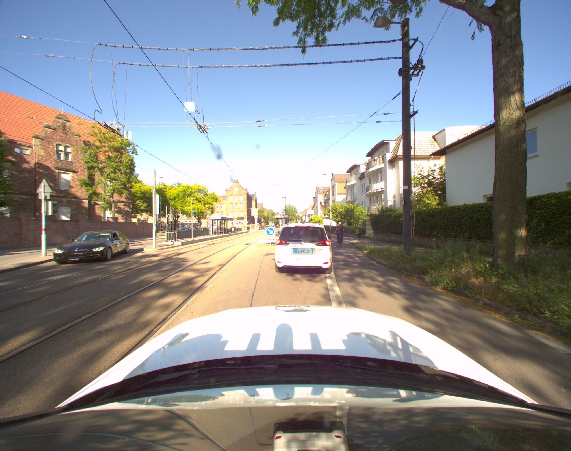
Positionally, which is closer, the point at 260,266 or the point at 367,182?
the point at 260,266

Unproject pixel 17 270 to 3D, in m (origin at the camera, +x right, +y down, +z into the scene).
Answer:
(-10.68, 1.79, 8.38)

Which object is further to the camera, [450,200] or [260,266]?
[450,200]

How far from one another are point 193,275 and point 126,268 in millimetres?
3599

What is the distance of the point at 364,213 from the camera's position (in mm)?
32994

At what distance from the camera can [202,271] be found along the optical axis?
738cm

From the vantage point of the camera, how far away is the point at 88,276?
23.2 feet

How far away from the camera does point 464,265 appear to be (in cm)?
515

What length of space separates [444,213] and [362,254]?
4.36m

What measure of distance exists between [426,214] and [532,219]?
508 cm

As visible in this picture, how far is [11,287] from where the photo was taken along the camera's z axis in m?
5.90

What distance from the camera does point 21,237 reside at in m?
15.1

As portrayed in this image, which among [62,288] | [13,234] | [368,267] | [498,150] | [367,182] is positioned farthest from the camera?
[367,182]

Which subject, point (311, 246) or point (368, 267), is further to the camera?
point (368, 267)

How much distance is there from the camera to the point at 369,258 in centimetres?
1000

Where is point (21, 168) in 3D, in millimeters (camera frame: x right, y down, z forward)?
(-34665, -7103, 27588)

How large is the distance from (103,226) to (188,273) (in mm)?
23484

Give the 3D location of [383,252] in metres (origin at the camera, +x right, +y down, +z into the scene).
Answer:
(4.49, 1.32, 10.23)

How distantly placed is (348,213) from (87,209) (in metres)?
39.5

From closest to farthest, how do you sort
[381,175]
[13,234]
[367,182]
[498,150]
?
[498,150] → [13,234] → [381,175] → [367,182]

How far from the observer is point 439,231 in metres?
11.1

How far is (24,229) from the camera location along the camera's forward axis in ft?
50.1

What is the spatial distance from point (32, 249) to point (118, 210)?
2542 cm
